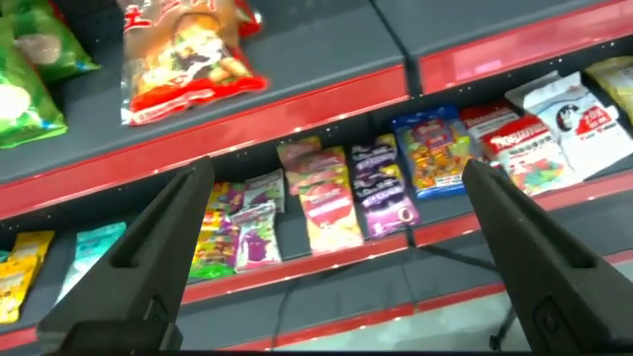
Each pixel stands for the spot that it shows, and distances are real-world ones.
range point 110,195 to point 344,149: 24 inches
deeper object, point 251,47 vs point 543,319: Point 251,47
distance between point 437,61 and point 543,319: 13 inches
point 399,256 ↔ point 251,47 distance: 32 inches
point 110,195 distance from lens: 34 inches
